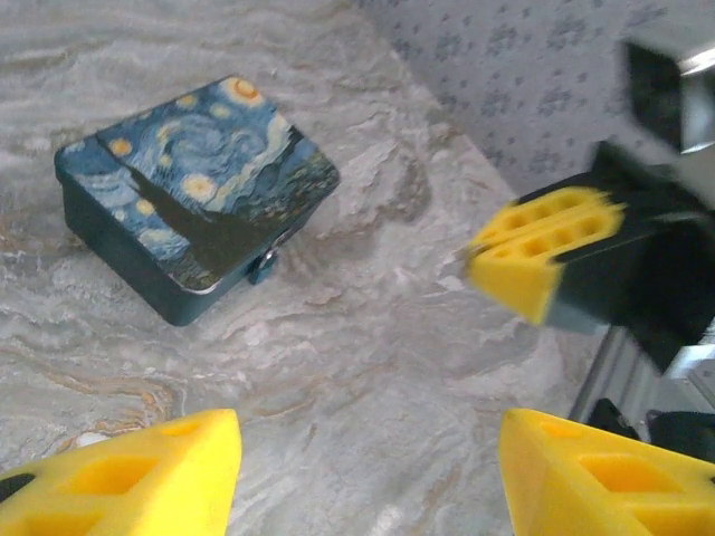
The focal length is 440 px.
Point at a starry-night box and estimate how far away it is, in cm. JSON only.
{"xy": [187, 192], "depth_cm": 30.0}
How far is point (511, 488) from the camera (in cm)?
8.7
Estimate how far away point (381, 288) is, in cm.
44.4
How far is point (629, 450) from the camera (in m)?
0.07
